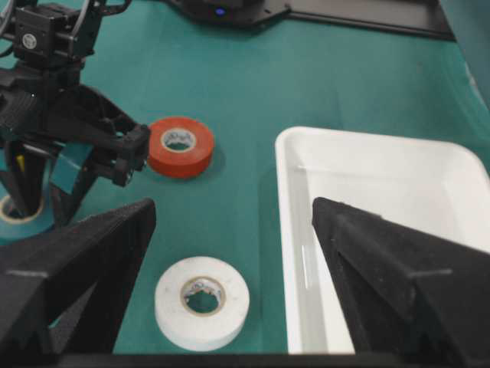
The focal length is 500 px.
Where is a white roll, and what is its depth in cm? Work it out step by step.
Location: (196, 331)
Edges: (155, 303), (249, 303)
Apparent size = 249 - 155 = 94 px
True size ≈ 7.5 cm
Distance = focal length × true size / apparent size = 500 × 7.5 / 94 = 39.9 cm
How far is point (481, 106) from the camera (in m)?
0.670
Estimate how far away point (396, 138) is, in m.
0.528
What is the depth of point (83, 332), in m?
0.118
